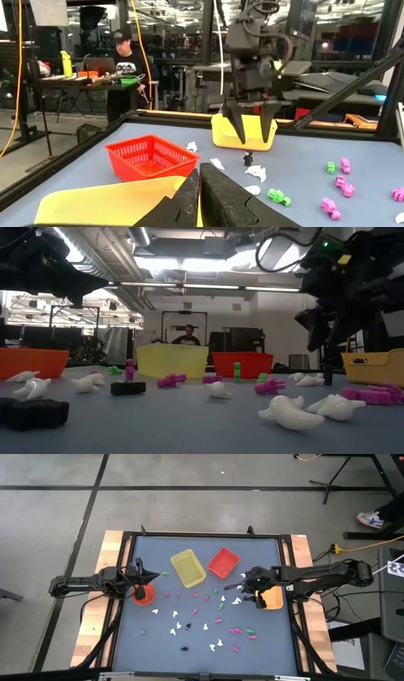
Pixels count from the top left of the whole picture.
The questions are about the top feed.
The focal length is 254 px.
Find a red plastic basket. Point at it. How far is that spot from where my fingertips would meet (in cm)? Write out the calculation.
Where the fingertips would meet: at (192, 176), depth ≈ 11.0 cm
Red plastic basket: at (149, 157), depth ≈ 54.4 cm
Ahead = object depth - fingertip depth = 54.4 - 11.0 = 43.4 cm
Right of the fingertips ≈ -5.1 cm
Down from the fingertips ≈ 3.6 cm
Straight-line distance = √(ahead² + right² + down²) = √(43.4² + (-5.1)² + 3.6²) = 43.8 cm
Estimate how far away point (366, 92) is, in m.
0.932
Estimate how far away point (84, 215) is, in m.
0.322
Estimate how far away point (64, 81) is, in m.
2.192
